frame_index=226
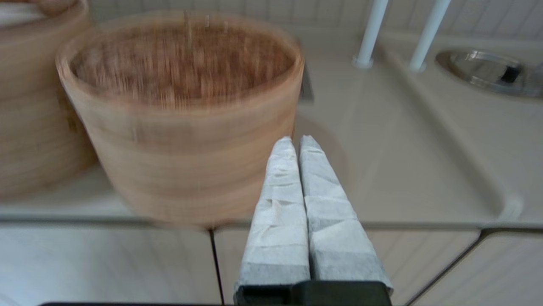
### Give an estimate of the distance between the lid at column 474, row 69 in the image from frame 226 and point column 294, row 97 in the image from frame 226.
731 mm

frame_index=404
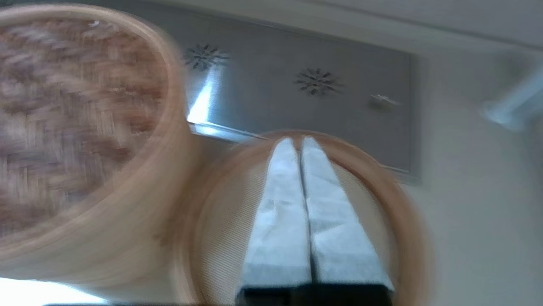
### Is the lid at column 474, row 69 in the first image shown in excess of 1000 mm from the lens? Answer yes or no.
No

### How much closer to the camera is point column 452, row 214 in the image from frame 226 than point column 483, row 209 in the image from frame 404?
67 mm

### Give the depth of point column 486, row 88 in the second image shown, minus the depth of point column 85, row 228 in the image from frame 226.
205 mm

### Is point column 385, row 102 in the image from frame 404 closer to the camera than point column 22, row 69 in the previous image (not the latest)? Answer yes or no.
No

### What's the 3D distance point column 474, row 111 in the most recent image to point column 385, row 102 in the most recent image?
183 mm

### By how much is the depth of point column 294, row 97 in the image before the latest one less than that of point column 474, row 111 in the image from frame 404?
244 mm

